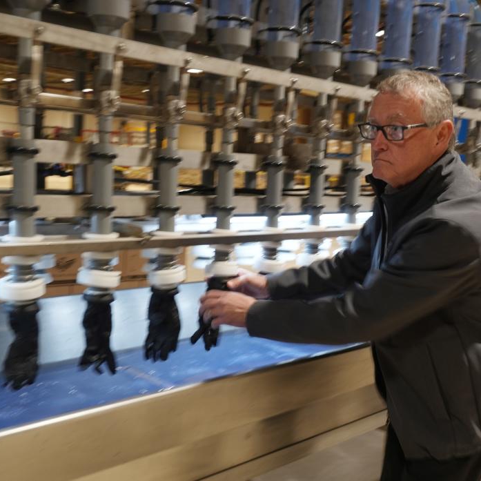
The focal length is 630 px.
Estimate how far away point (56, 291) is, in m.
2.205
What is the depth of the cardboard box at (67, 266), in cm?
230.9
